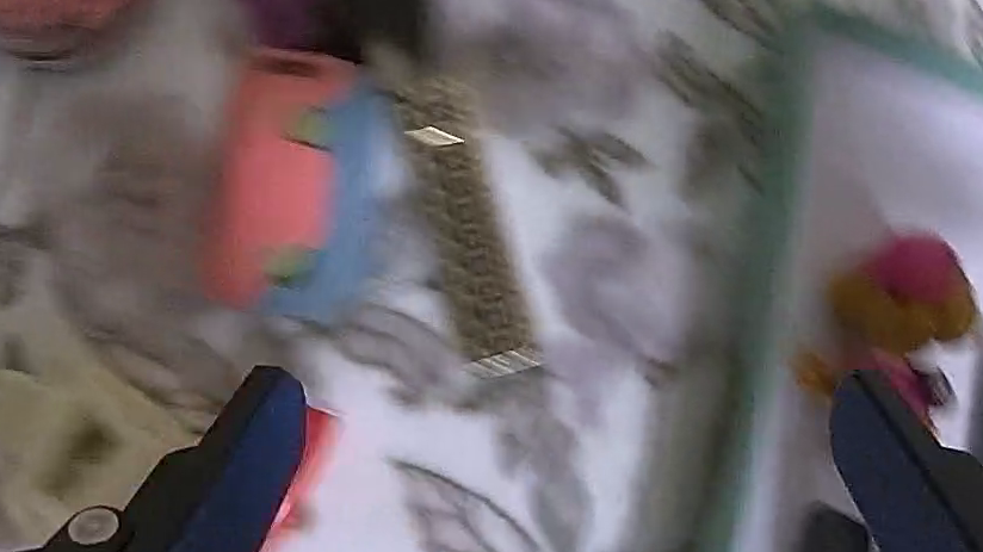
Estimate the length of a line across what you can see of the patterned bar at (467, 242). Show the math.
Real size ≈ 8.6 cm
Edges: (423, 81), (503, 375)
Size in pixels = sqrt((503 - 423)^2 + (375 - 81)^2) = 305 px
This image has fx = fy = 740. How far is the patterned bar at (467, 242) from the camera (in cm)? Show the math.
Distance from the camera = focal length * real size / size in pixels = 740 * 8.6 / 305 = 20.9 cm
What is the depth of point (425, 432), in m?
0.192
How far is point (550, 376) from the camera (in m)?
0.205
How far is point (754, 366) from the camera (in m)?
0.196
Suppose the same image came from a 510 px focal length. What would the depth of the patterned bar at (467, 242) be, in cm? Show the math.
Distance from the camera = focal length * real size / size in pixels = 510 * 8.6 / 305 = 14.4 cm
